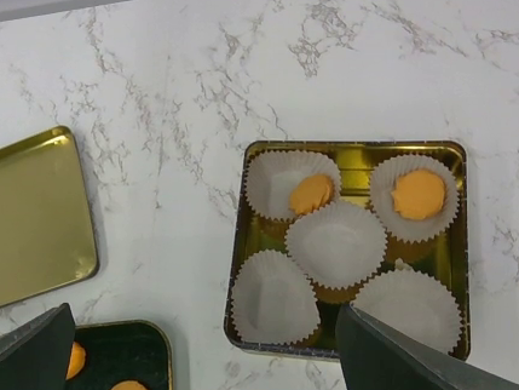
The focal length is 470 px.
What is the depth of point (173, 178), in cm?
46.6
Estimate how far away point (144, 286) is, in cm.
43.8
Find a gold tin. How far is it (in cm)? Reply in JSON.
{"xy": [12, 223], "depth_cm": 49.3}
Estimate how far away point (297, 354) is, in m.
0.345
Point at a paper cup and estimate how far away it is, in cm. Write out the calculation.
Position in the image: (408, 229)
Edge pixels: (373, 204), (457, 190)
Size in pixels = √((457 − 373)² + (204 − 190)²) = 85 px
Real size ≈ 6.5 cm
Distance = focal length × real size ÷ size in pixels = 470 × 6.5 ÷ 85 = 35.9 cm
